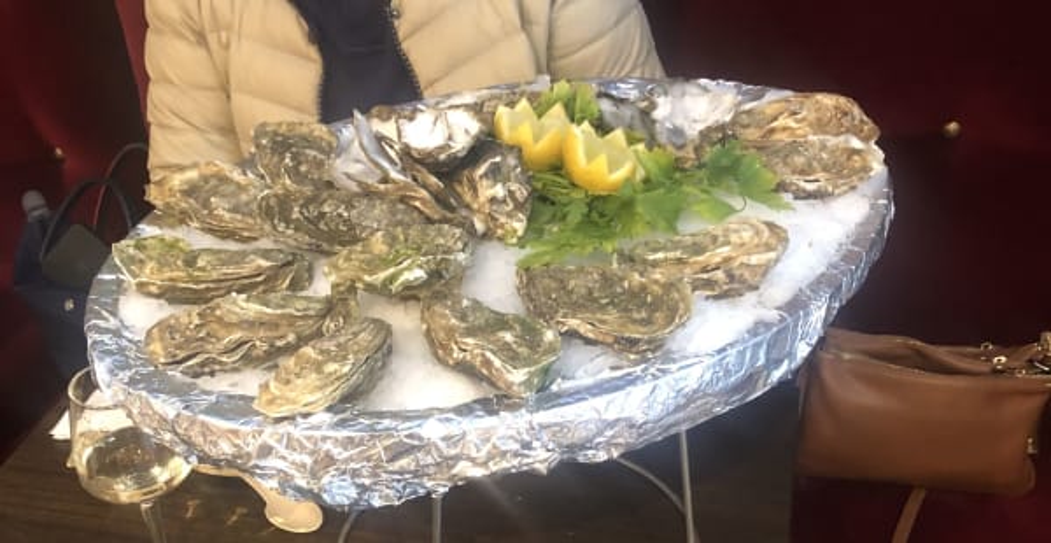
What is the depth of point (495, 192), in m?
0.883
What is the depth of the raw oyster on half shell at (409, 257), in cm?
78.7
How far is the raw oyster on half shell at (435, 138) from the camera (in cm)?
89.7
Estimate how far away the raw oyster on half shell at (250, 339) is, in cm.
74.8
